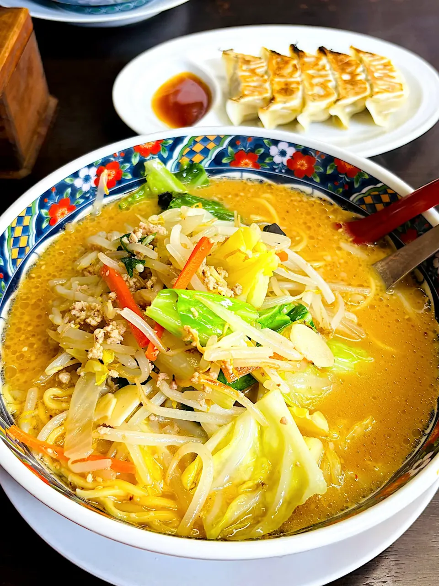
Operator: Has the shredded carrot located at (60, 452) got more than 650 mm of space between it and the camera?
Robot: nope
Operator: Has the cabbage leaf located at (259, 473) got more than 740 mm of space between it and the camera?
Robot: nope
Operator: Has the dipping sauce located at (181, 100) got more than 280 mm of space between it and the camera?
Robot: yep
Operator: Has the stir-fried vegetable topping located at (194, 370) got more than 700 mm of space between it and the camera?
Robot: nope
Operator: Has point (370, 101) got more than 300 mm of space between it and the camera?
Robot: yep
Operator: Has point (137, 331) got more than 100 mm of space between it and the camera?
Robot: yep
